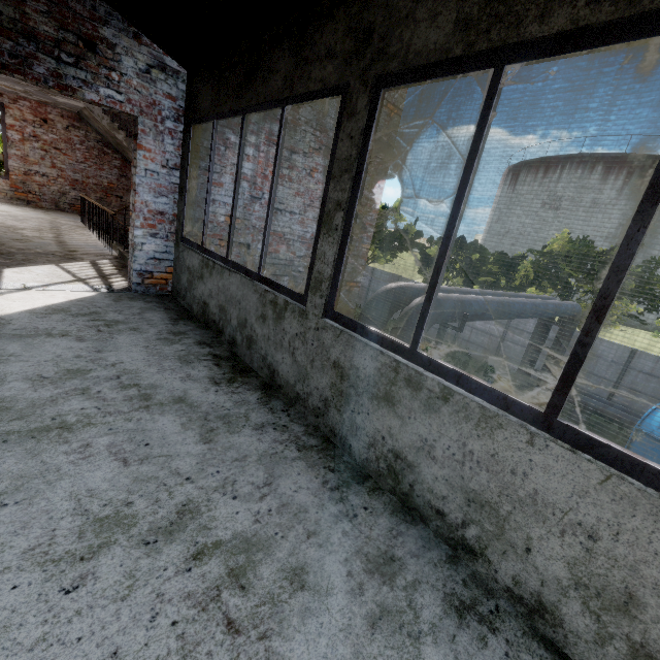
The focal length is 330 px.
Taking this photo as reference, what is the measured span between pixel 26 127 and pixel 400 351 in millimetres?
14579

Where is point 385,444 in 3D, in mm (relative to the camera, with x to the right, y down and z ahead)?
(339, 706, 2027)

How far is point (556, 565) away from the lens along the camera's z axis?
1376mm

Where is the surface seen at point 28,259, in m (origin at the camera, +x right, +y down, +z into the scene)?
(-4.66, -1.09, 5.10)

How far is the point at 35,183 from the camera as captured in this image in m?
10.9

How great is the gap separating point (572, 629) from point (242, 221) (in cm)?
548

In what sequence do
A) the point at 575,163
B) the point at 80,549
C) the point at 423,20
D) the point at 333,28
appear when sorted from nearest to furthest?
the point at 80,549 < the point at 423,20 < the point at 333,28 < the point at 575,163

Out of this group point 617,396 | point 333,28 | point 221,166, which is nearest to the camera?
point 333,28

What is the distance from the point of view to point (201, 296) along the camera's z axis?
4.10 m

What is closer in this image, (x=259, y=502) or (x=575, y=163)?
(x=259, y=502)

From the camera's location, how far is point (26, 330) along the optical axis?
2.98m

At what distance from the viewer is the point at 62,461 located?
1733 millimetres

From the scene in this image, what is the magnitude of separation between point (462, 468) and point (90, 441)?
2063 millimetres

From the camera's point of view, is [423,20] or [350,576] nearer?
[350,576]

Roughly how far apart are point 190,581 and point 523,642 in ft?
4.57

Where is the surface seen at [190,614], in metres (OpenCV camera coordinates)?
(-0.52, 1.05, 1.22)

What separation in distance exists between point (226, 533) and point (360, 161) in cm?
222

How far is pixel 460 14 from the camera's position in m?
1.58

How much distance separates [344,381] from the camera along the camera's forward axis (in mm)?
2268

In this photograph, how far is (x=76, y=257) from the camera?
19.2 feet

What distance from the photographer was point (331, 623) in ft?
4.22

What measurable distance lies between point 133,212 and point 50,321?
1857 mm

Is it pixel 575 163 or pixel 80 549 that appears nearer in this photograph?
pixel 80 549
